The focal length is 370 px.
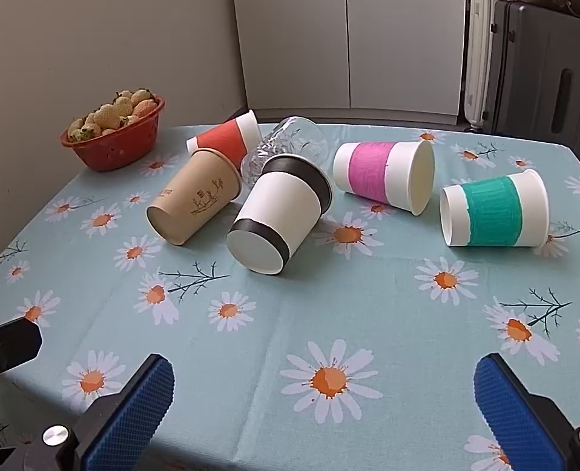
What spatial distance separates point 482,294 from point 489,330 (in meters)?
0.04

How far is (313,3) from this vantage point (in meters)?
1.38

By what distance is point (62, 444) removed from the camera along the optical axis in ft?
0.21

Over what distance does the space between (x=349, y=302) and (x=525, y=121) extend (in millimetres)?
1075

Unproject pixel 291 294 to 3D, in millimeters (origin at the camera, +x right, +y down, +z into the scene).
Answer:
(1, 48, 303)

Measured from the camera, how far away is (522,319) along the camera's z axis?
0.811 ft

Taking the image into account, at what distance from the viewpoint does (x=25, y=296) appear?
1.110 ft

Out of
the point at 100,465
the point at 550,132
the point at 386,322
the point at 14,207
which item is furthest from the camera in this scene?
the point at 550,132

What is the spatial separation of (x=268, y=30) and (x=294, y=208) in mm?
1507

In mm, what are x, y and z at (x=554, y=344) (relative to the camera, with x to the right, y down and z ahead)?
(202, 81, 223)

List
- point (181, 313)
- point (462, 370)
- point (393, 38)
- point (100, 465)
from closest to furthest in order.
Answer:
1. point (100, 465)
2. point (462, 370)
3. point (181, 313)
4. point (393, 38)

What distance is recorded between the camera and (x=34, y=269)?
37.5cm

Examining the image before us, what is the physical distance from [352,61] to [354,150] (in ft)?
4.39

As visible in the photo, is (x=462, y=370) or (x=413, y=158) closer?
(x=462, y=370)

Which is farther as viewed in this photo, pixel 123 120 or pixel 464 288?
pixel 123 120

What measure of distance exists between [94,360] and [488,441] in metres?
0.30

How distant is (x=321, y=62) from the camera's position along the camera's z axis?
154.8 cm

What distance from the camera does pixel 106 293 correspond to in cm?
32.8

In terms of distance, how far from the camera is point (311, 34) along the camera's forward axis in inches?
57.91

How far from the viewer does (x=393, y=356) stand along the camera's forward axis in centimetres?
24.3

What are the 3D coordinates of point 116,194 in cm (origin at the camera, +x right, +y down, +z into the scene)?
(-24.4, -5.9, 48.2)

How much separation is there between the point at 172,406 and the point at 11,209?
0.71 m
